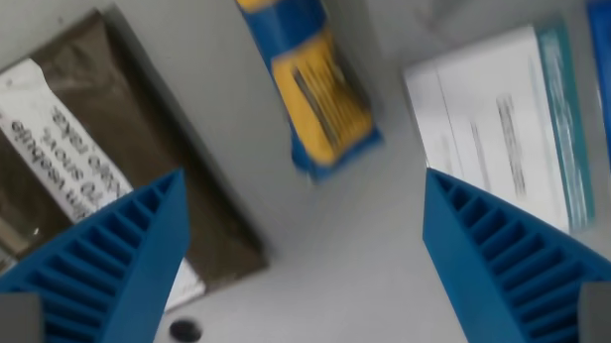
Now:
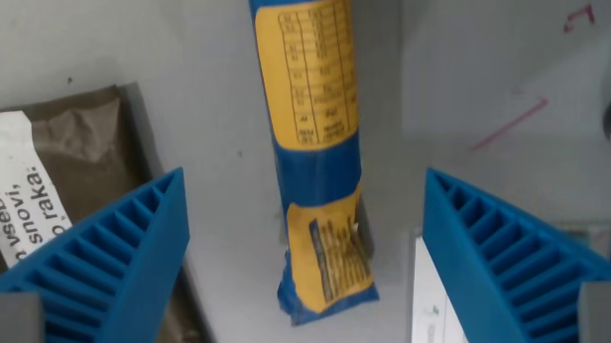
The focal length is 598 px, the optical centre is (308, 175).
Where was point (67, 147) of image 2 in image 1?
[75, 79]
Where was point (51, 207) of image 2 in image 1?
[80, 141]
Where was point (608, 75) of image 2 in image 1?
out of view
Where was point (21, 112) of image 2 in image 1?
[30, 60]
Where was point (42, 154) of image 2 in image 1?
[58, 93]
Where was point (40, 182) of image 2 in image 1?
[64, 120]
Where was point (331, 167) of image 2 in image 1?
[292, 10]
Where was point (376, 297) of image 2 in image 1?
[381, 139]
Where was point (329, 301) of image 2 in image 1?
[336, 146]
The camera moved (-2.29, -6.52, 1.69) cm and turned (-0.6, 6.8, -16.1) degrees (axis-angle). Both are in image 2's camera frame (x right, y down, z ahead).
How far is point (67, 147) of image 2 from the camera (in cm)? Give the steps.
In image 1: (75, 79)
Lens distortion: small
Corrected for the turn = (75, 79) rotated by (0.6, -6.8, 16.1) degrees = (29, -7)
Disparity in y = -7 - 147 = -154 px
Pixels from centre = -7 - 175 = -182 px
Depth = (focal length · move down - pixels from centre · move ahead) / disparity = (598 · (-6.52) - (-182) · 1.69) / (-154) = (-3898.96 - (-307.58)) / (-154) = -3591.38 / (-154) = 23.3 cm
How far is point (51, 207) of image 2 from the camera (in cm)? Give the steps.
In image 1: (80, 141)
Lens distortion: small
Corrected for the turn = (80, 141) rotated by (0.6, -6.8, 16.1) degrees = (16, 57)
Disparity in y = 57 - 207 = -150 px
Pixels from centre = 57 - 175 = -118 px
Depth = (focal length · move down - pixels from centre · move ahead) / disparity = (598 · (-6.52) - (-118) · 1.69) / (-150) = (-3898.96 - (-199.42)) / (-150) = -3699.54 / (-150) = 24.7 cm
